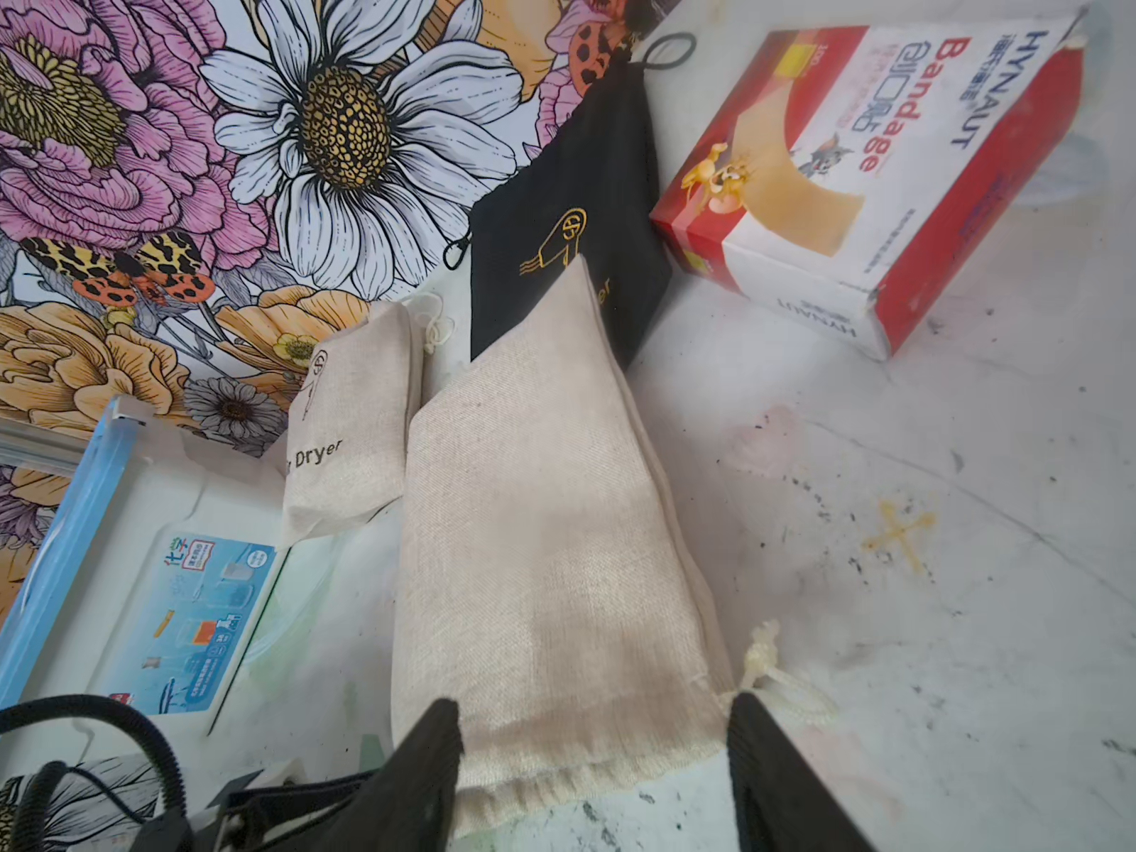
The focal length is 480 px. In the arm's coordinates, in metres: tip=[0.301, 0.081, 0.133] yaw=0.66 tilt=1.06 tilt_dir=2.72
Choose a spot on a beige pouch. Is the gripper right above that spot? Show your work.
Beige pouch: at (555, 605)
Spot straight below the gripper: (801, 697)
Gap right in the image ≈ -0.074 m
Gap up in the image ≈ 0.031 m
Image right, in the arm's axes = (cos(yaw), sin(yaw)) = (cos(0.66), sin(0.66)) = (0.790, 0.613)
Image up, in the arm's axes = (-sin(yaw), cos(yaw)) = (-0.613, 0.790)
Move = gap right · image right + gap up · image up = -0.074 · (0.790, 0.613) + 0.031 · (-0.613, 0.790) = (-0.077, -0.021) m
Target = tip + move = (0.301, 0.081) + (-0.077, -0.021) = (0.224, 0.060) m
Distance to move = √((-0.077)² + (-0.021)²) = 0.080 m
Lined up (within 0.02 m)? 0.080 ≥ 0.02, so no
